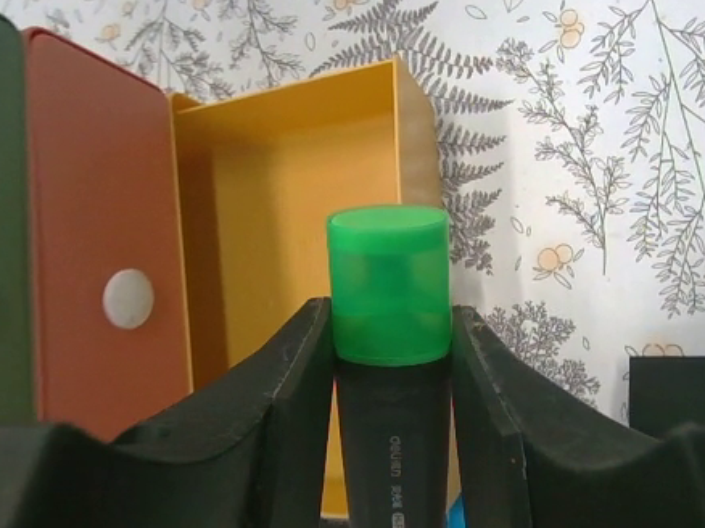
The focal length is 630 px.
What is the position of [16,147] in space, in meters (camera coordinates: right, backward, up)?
(-0.106, -0.205, 0.037)

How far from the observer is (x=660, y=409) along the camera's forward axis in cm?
24.0

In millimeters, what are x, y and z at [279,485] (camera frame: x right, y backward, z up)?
(-8, -68, -23)

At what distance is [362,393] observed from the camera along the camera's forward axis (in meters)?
0.142

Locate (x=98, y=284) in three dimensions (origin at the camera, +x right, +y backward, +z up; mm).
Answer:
(-89, -229, -7)

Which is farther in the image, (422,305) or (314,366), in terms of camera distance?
(422,305)

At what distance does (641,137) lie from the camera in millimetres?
272

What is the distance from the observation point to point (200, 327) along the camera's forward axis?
1.151ft

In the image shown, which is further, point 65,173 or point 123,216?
point 123,216

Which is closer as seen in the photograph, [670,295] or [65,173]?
[65,173]

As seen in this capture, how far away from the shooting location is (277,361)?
4.14 inches

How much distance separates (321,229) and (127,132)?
111 mm

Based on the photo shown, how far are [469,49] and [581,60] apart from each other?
0.055 metres

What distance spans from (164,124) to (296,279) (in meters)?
0.103

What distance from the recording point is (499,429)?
0.077m

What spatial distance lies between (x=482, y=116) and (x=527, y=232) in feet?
0.201

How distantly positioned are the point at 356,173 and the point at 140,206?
4.45 inches

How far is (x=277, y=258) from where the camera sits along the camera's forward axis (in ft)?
1.110

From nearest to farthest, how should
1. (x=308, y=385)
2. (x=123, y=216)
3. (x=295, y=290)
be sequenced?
(x=308, y=385) → (x=123, y=216) → (x=295, y=290)

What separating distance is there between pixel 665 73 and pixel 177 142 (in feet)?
0.794

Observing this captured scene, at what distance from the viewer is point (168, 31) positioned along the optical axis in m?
0.384

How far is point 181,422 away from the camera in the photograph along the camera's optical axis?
8.1 centimetres

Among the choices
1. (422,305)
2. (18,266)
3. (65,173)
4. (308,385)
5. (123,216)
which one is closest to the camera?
(308,385)
